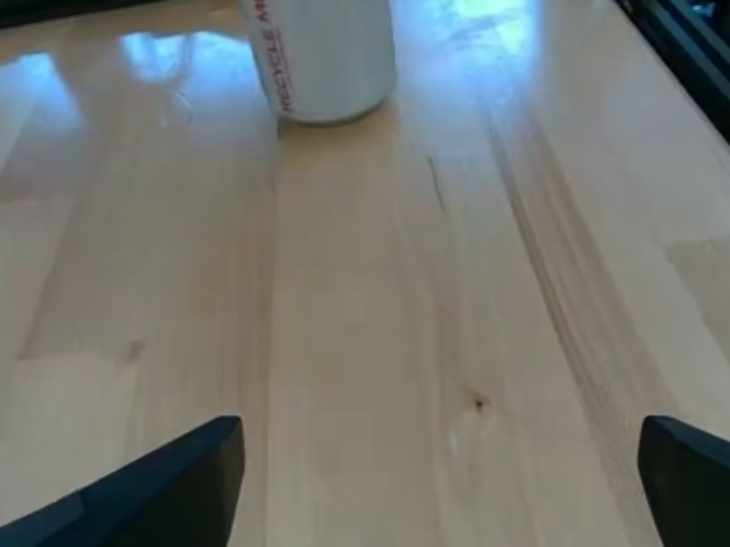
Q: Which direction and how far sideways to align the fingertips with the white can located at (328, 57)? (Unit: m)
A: 0.032 meters to the left.
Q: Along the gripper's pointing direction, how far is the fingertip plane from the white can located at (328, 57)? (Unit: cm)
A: 19.0 centimeters.
